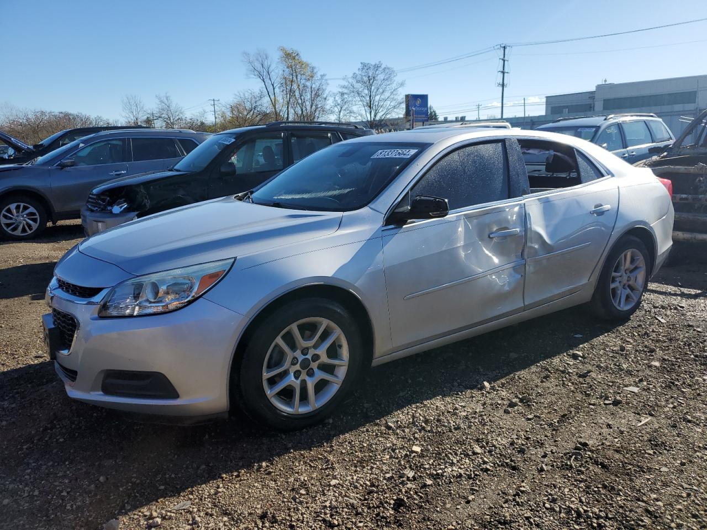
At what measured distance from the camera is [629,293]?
489 cm

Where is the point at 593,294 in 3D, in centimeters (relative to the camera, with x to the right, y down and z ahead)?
(200, 25, 470)

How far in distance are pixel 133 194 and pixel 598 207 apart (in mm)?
5286

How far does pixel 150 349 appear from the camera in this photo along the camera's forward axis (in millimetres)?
2789

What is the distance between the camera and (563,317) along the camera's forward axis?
5074 millimetres

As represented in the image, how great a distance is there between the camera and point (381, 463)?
2914 millimetres

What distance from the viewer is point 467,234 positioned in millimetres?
3742

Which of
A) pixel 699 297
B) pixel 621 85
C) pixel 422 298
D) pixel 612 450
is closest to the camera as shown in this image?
pixel 612 450

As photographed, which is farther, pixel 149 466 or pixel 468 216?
pixel 468 216

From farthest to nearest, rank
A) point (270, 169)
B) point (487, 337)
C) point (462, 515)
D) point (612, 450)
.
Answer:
point (270, 169), point (487, 337), point (612, 450), point (462, 515)

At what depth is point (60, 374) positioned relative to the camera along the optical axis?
317 cm

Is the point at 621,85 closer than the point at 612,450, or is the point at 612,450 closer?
the point at 612,450

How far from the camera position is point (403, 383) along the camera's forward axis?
12.6ft

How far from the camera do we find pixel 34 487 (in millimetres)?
2758

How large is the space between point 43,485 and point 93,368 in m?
0.60

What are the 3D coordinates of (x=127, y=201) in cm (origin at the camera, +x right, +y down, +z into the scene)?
(-277, -78, 691)

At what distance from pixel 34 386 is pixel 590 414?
3672mm

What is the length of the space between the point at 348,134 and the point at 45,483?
665cm

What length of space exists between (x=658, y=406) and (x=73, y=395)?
3.43m

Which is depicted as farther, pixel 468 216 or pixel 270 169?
pixel 270 169

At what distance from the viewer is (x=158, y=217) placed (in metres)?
4.04

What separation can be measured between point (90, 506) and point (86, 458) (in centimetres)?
45

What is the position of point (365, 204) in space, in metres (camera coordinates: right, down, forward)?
(0.08, -0.38, 3.56)
